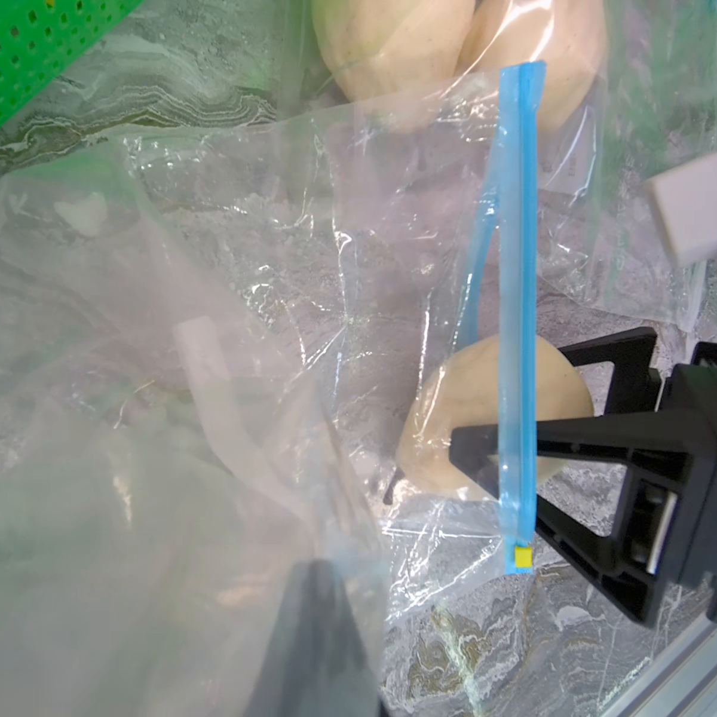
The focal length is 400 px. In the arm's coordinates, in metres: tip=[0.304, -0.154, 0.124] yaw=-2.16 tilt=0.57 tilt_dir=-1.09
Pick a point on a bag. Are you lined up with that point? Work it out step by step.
Bag: at (242, 279)
Going straight down, the gripper lands at: (249, 465)
Offset right in the image ≈ -0.003 m
Offset up in the image ≈ 0.088 m
Image right, in the arm's axes = (cos(yaw), sin(yaw)) = (cos(-2.16), sin(-2.16)) = (-0.556, -0.831)
Image up, in the arm's axes = (-sin(yaw), cos(yaw)) = (0.831, -0.556)
Move = offset right * image right + offset up * image up = -0.003 * (-0.556, -0.831) + 0.088 * (0.831, -0.556) = (0.075, -0.046) m
New position = tip + move = (0.304, -0.154) + (0.075, -0.046) = (0.379, -0.200) m
Length of the move = sqrt(0.075^2 + (-0.046)^2) = 0.088 m
Lined up (within 0.02 m)? 0.088 >= 0.02, so no
